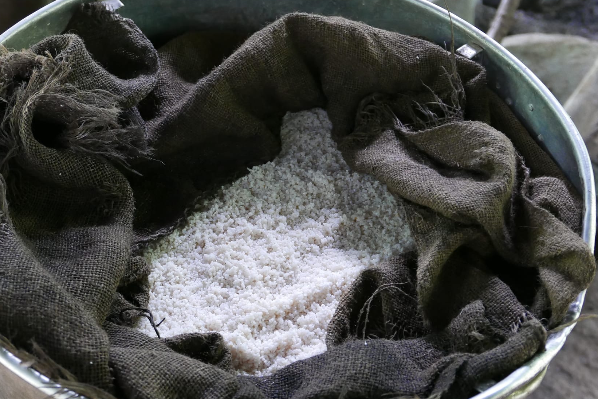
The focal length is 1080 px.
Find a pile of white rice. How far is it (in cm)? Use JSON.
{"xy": [276, 252], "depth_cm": 90.0}
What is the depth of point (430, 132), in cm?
89.6
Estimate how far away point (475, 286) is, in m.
0.820
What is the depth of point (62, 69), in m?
0.847
